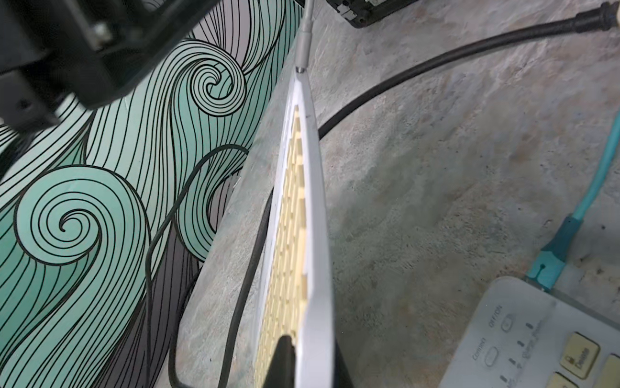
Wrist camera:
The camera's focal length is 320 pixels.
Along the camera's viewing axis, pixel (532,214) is 6.7 inches out.
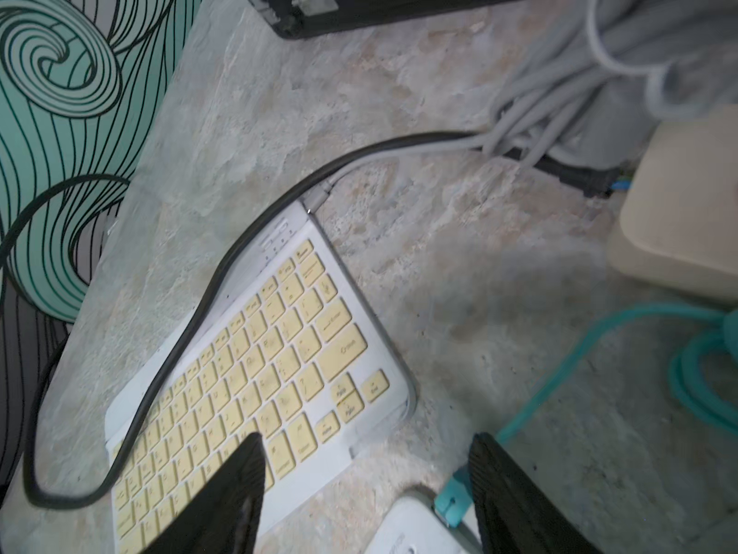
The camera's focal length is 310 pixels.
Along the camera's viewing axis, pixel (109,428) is 10.4 inches out.
